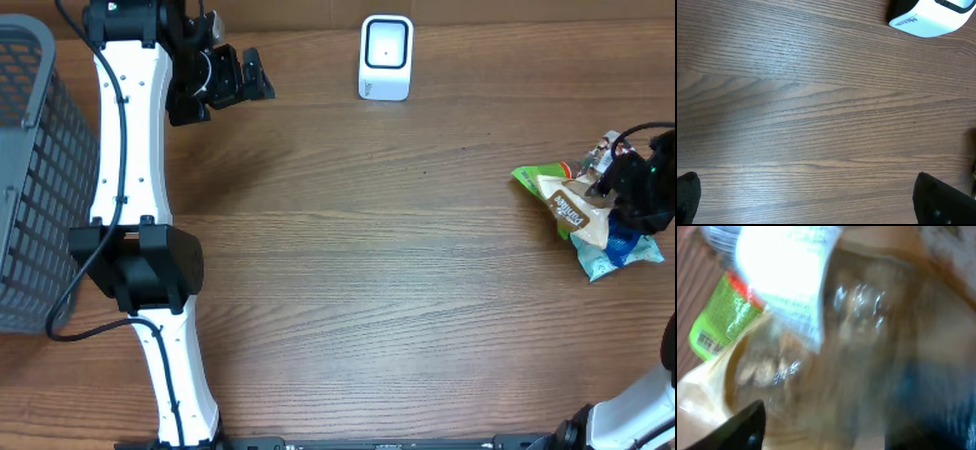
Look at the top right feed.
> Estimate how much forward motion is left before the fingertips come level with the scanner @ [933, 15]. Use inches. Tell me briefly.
That'd be 8.3 in.
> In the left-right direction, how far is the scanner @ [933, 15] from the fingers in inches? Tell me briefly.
Close to 6.4 in right.
